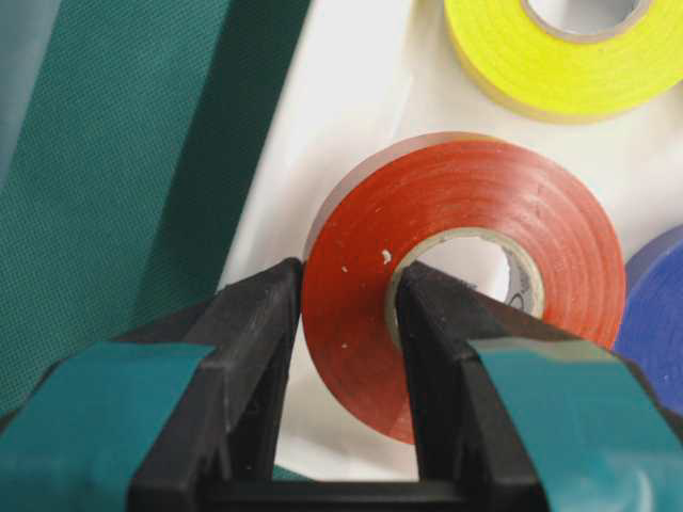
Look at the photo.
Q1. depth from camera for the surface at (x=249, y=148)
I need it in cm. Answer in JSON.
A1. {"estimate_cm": 20.9}

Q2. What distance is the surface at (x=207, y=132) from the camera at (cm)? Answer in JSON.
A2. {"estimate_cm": 21.1}

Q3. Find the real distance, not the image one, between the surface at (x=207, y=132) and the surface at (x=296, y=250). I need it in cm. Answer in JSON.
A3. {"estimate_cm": 5.3}

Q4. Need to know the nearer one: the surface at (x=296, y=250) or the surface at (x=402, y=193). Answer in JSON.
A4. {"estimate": "surface at (x=402, y=193)"}

